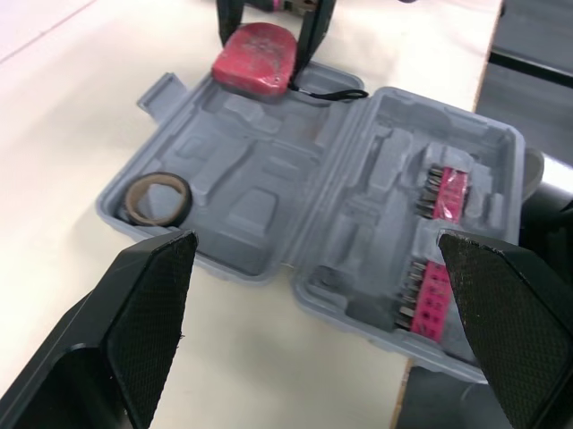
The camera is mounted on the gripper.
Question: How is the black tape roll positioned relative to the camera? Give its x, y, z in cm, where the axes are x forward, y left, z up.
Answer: (22.9, 9.7, 1.6)

